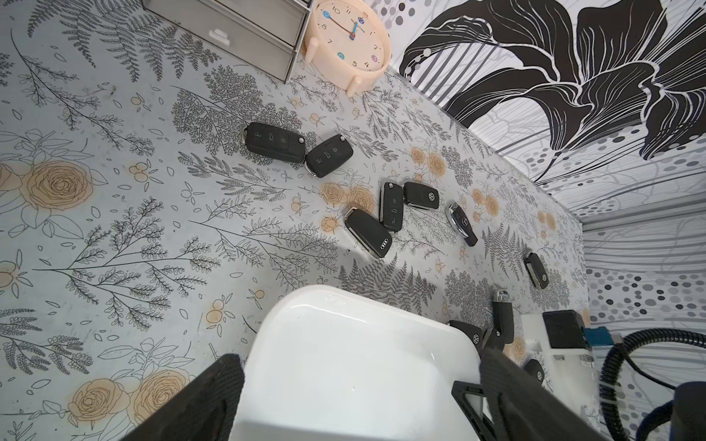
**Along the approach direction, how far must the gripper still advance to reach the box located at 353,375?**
around 4.3 in

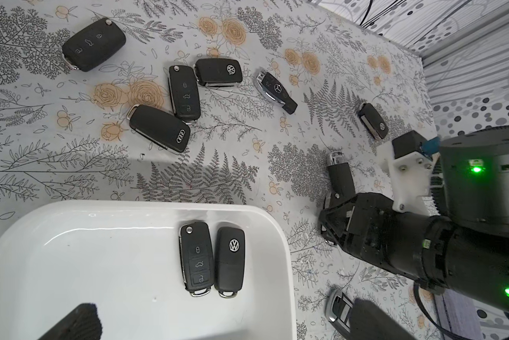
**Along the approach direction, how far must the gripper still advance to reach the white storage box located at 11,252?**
around 3.0 in

